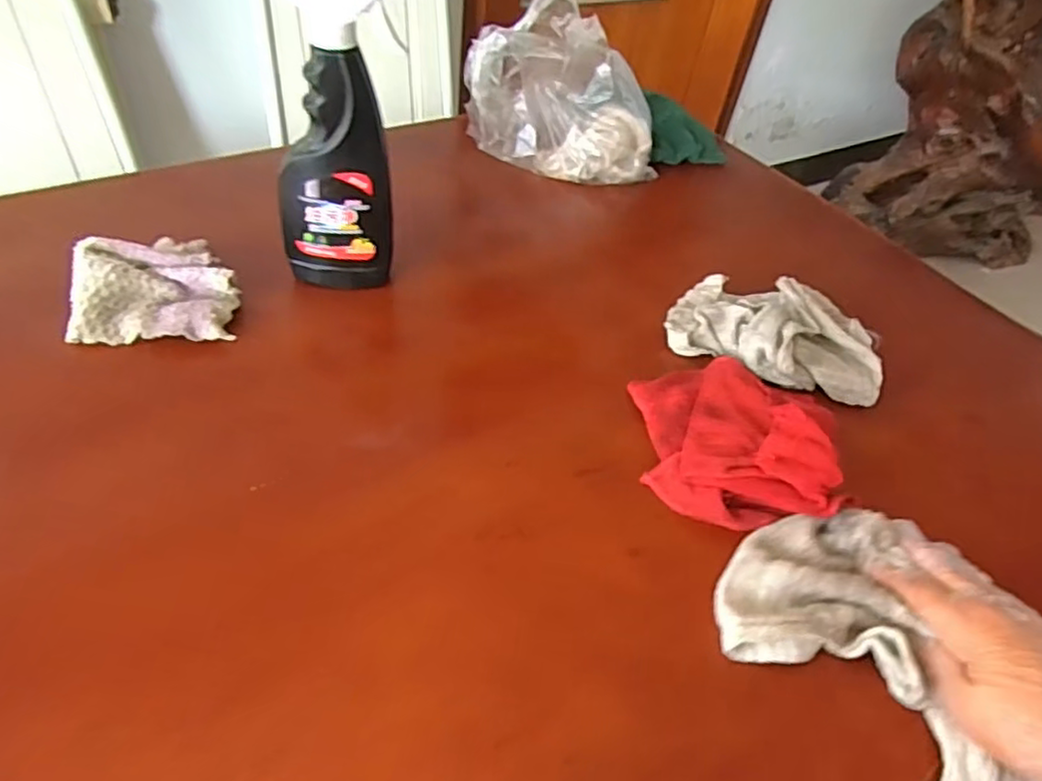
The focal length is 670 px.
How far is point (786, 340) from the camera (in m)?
0.56
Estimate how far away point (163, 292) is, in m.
0.53
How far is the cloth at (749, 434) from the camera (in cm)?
49.6
